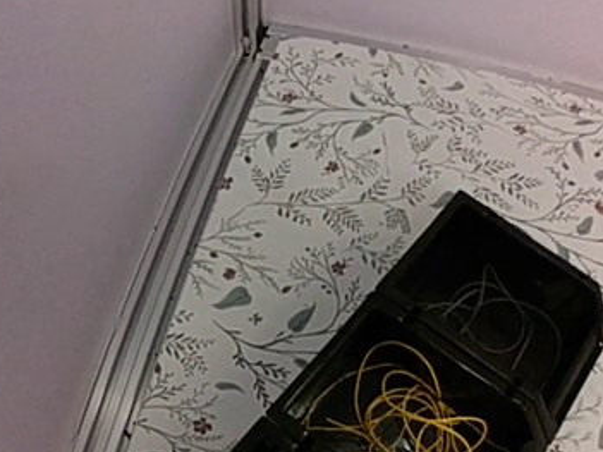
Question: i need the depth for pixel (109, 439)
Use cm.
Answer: around 44.6 centimetres

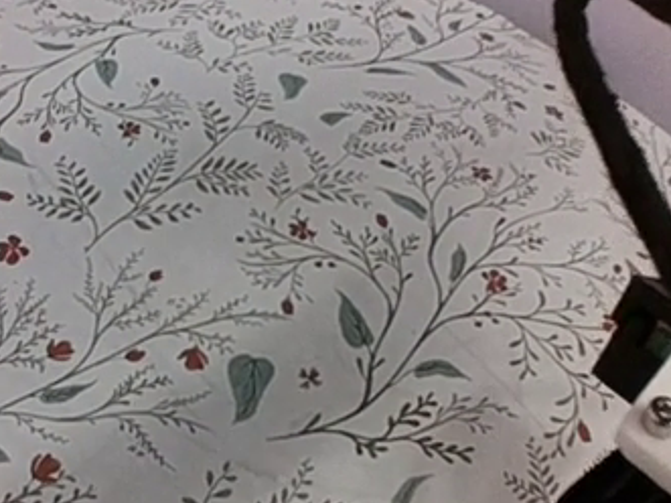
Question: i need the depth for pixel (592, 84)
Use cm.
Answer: around 10.9 centimetres

